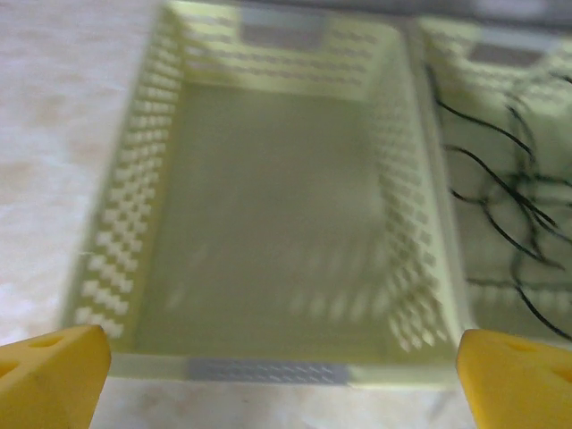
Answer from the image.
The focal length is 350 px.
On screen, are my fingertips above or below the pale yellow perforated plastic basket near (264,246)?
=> below
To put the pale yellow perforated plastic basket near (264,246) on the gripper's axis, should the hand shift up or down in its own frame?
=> down
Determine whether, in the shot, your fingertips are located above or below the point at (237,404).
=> above
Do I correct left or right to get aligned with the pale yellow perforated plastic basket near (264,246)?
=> left
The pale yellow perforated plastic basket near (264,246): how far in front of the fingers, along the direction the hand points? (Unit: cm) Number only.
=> 17.6
